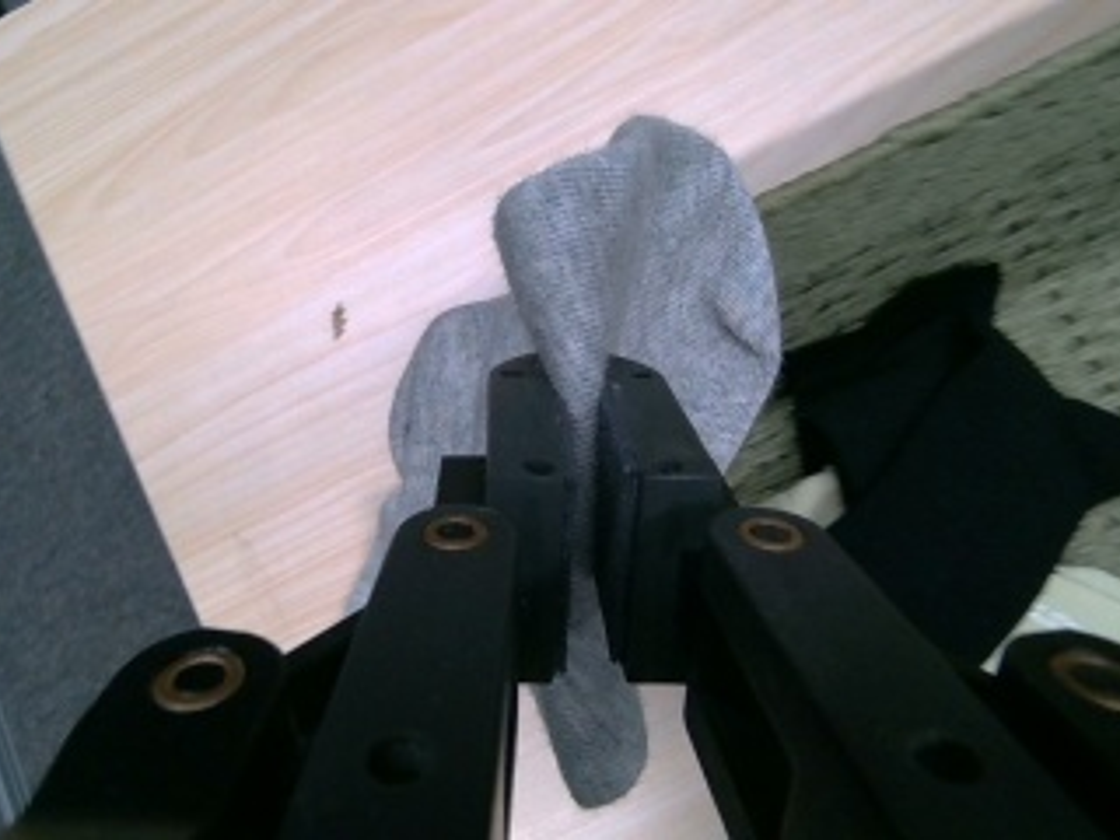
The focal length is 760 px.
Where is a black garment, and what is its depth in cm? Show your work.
Location: (978, 460)
Endpoints: (854, 331), (1052, 562)
Span in the image = sqrt((1052 - 854)^2 + (562 - 331)^2) = 304 px
Real span ≈ 11.0 cm
Distance = focal length * real span / span in the image = 760 * 11.0 / 304 = 27.5 cm
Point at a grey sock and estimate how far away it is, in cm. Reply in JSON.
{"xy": [659, 313], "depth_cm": 14.0}
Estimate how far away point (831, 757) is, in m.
0.053
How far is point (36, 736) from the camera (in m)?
0.986
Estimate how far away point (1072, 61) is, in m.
0.201
